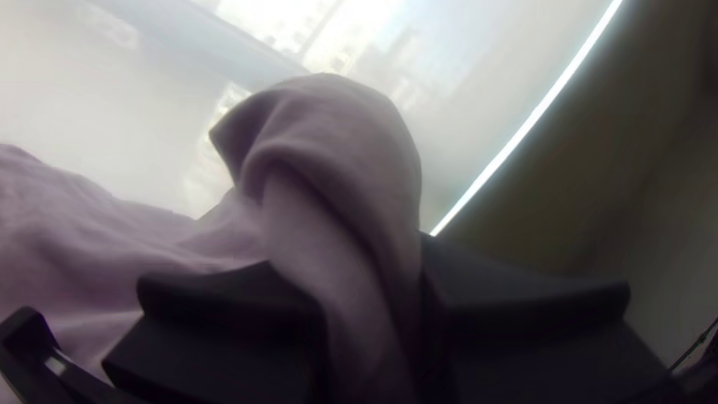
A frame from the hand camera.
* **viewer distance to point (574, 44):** 18.1 in.
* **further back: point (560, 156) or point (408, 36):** Point (560, 156).
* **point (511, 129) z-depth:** 22.0 in.
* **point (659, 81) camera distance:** 23.3 in.
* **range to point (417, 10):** 15.8 in.
